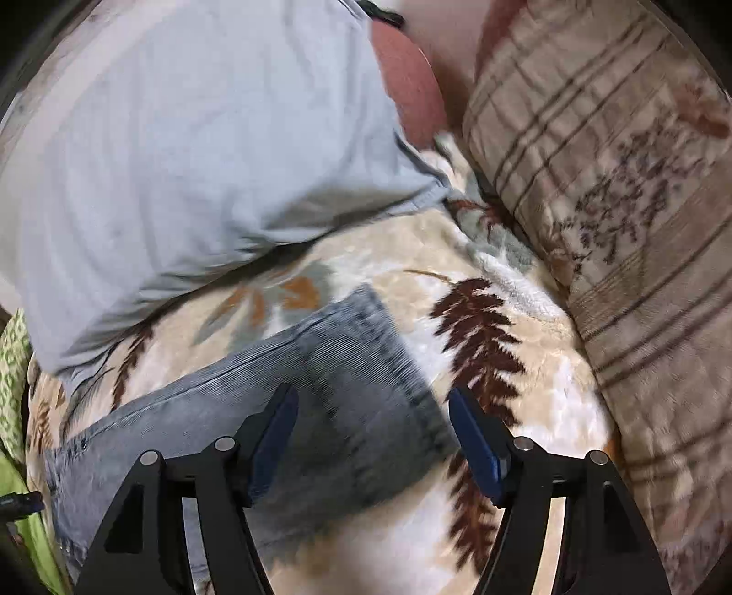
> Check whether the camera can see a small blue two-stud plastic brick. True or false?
false
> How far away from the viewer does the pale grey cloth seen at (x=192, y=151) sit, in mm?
around 167 mm
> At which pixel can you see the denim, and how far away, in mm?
(x=320, y=366), 197 mm
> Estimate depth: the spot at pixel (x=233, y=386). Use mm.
around 200 mm
